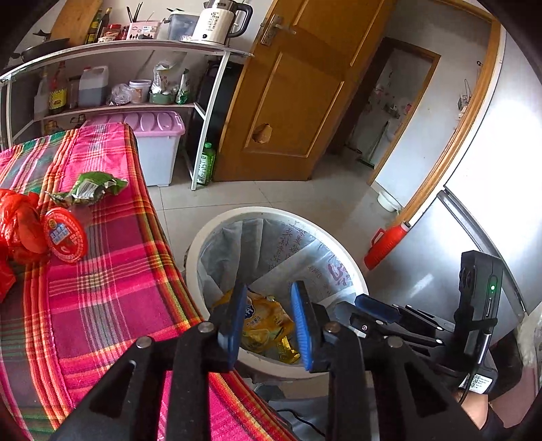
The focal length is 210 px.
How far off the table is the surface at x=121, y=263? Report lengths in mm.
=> 0 millimeters.
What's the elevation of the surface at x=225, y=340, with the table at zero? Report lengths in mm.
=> 61 millimeters.
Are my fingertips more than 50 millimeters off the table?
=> No.
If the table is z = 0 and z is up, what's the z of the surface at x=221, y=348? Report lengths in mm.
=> 60 millimeters.
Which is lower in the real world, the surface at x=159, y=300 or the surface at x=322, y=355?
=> The surface at x=159, y=300.
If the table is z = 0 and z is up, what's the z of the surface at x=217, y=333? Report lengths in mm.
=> 58 millimeters.
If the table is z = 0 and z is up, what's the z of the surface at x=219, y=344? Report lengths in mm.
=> 58 millimeters.
